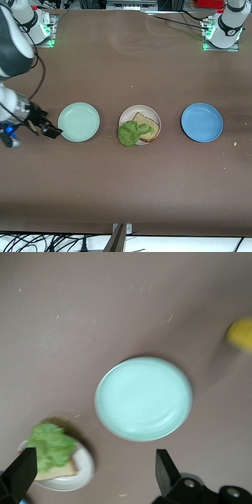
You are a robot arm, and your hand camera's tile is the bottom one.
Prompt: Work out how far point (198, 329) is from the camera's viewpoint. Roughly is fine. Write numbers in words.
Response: Four hundred millimetres.

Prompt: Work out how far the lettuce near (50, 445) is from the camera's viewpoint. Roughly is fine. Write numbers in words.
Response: Four hundred eighty-one millimetres.

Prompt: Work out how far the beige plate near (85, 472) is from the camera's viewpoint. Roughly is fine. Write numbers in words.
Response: Five hundred thirty-seven millimetres.

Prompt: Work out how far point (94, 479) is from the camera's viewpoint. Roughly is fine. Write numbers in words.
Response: Five hundred sixty-five millimetres.

